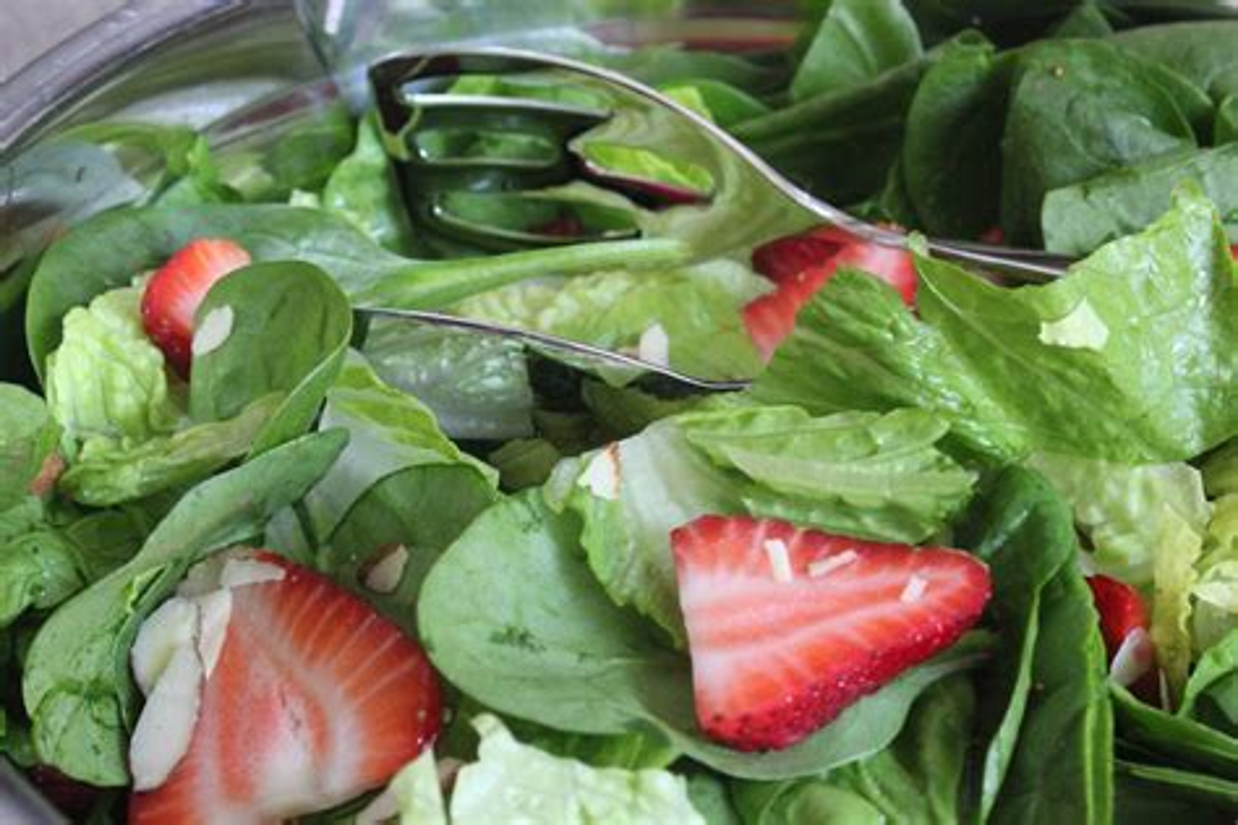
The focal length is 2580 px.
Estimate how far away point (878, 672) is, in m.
0.31
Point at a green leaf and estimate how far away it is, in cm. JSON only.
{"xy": [293, 241], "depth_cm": 40.1}
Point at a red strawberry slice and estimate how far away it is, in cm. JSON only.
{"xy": [808, 622], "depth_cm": 31.3}
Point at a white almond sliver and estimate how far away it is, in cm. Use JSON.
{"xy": [165, 721], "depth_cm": 32.1}
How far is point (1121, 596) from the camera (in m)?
0.34
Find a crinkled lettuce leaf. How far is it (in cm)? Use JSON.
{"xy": [750, 481], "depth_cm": 33.2}
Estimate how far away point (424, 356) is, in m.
0.39
